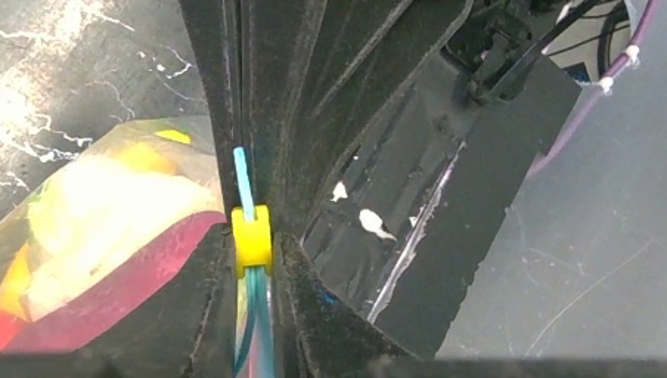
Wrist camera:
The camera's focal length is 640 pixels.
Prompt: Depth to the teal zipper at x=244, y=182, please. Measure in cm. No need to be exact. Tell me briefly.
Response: 13 cm from the camera.

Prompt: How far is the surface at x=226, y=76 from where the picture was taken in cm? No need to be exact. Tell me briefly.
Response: 12 cm from the camera.

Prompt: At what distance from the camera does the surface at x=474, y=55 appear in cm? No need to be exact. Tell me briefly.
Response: About 46 cm from the camera.

